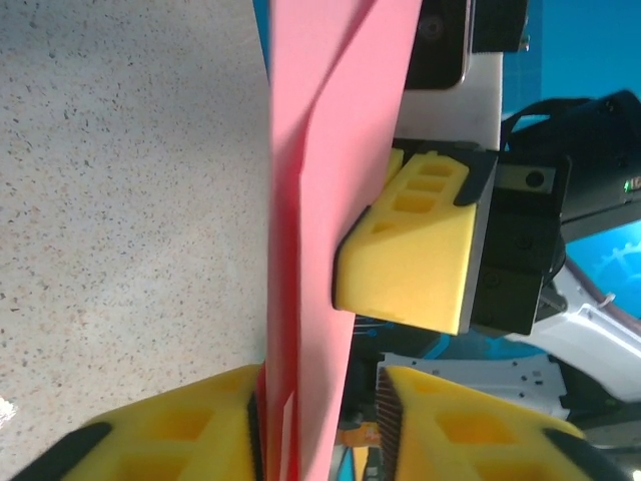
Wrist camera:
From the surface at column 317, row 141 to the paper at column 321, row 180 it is 0.8cm.
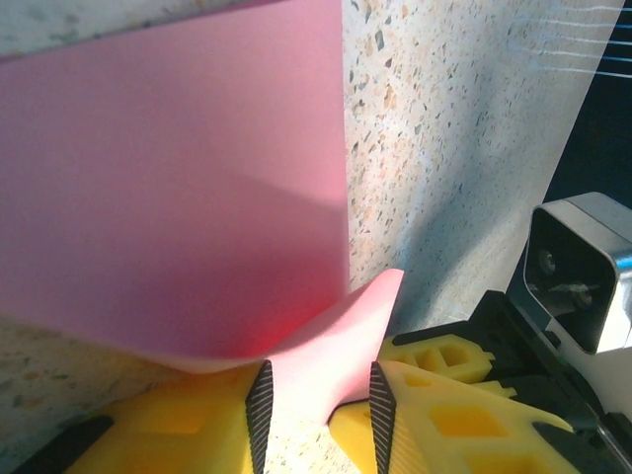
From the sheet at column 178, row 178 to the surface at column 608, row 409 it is 16.8cm.
